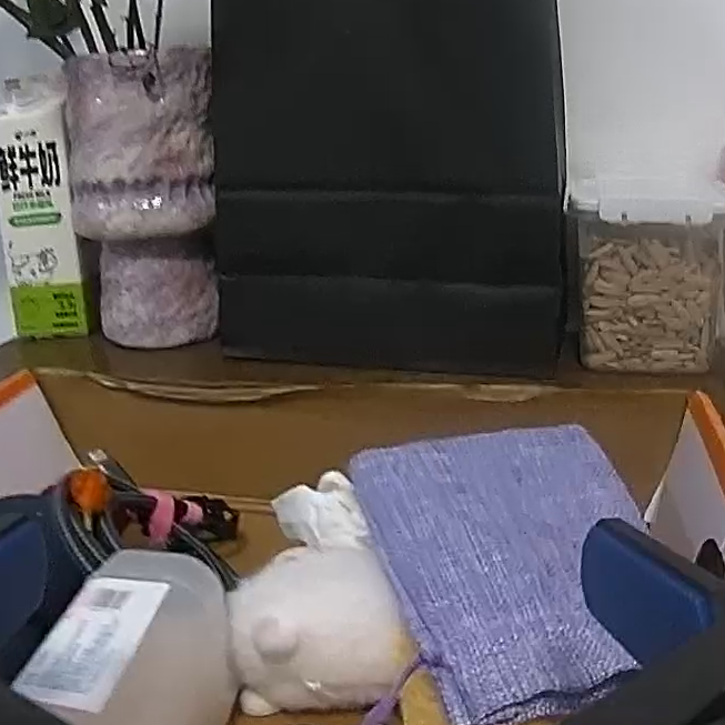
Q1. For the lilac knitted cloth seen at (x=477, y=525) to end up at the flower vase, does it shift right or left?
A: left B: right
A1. A

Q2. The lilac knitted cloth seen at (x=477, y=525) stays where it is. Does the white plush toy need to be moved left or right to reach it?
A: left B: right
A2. B

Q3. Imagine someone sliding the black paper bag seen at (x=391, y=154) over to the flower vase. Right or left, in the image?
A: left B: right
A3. A

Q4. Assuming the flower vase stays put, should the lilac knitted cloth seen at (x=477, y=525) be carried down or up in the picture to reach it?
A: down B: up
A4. B

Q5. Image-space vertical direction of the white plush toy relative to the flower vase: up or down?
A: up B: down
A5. B

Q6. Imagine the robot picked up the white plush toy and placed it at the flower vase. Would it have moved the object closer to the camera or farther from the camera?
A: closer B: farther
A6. B

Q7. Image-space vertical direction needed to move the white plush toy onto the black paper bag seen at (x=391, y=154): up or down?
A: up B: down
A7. A

